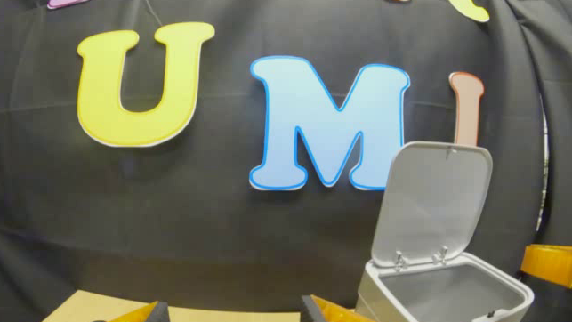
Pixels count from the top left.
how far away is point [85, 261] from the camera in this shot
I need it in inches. 21.2 inches
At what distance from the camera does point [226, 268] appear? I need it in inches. 23.0 inches
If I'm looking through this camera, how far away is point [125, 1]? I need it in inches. 20.5 inches
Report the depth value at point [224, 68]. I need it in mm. 569 millimetres
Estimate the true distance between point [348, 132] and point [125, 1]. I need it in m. 0.643 metres
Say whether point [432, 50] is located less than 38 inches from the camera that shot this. yes
